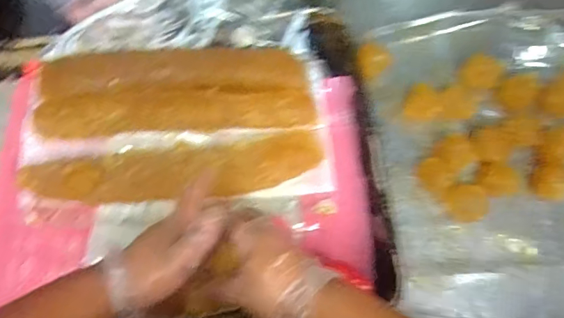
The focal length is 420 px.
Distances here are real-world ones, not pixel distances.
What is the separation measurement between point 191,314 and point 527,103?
50.5cm

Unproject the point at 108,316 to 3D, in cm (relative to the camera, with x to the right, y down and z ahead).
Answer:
(-14.7, 13.3, 35.5)

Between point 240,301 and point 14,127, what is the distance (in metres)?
0.395

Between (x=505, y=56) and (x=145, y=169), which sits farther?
(x=505, y=56)

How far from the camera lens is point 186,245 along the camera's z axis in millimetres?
376

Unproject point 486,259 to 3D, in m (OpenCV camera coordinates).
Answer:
(0.257, 0.126, 0.525)

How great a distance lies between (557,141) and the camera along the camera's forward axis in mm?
554

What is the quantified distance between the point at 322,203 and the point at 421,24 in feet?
0.906

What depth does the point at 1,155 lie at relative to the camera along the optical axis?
21.45 inches

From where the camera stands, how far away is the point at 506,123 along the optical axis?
21.78 inches

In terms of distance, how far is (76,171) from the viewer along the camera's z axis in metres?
0.505

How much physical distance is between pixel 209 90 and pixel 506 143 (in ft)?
1.289

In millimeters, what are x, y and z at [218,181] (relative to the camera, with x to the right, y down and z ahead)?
(-77, 28, 508)

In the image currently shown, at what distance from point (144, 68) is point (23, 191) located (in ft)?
0.727

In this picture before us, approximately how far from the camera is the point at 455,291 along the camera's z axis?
19.54 inches

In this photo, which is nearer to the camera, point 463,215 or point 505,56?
point 463,215

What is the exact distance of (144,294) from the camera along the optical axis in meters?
0.364

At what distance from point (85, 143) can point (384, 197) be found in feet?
1.362

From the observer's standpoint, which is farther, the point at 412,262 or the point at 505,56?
the point at 505,56

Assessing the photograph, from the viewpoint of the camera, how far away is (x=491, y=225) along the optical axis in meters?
0.535

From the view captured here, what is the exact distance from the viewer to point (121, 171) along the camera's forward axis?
0.515 metres
